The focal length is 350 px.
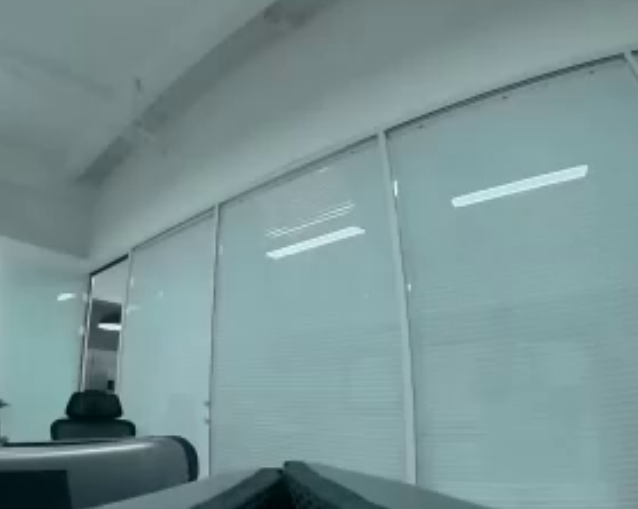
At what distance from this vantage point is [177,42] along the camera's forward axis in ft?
6.57

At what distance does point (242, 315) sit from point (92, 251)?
224.5cm

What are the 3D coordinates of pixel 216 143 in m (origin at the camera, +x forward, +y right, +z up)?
(2.209, -0.666, 0.748)

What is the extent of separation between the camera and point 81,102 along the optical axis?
2297 millimetres

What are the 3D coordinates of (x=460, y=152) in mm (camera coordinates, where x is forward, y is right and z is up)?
(1326, 559, 410)

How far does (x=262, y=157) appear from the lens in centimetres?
191.5

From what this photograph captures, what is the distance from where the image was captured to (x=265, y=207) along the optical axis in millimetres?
1815

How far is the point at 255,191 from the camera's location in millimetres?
1885

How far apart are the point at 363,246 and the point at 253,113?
1.22 m

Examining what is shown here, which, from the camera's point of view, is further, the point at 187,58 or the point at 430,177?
the point at 187,58

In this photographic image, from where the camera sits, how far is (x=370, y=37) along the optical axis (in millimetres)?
1734

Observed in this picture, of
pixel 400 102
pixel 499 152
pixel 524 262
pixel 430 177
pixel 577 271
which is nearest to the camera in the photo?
pixel 577 271

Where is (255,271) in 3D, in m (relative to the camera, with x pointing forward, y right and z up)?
(1.720, -0.317, -0.084)

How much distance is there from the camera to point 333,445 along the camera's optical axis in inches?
48.79

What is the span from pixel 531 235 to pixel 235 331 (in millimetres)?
1364

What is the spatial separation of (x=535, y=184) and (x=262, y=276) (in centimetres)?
123.4

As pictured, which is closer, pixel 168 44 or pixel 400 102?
pixel 400 102

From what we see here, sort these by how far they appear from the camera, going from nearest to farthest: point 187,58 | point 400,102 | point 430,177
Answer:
point 430,177, point 400,102, point 187,58

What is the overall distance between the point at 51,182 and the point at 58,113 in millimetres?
840

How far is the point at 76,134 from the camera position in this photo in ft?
8.45

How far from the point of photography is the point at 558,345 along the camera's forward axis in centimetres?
95.3

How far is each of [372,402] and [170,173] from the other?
84.84 inches

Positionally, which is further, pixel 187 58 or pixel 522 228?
pixel 187 58
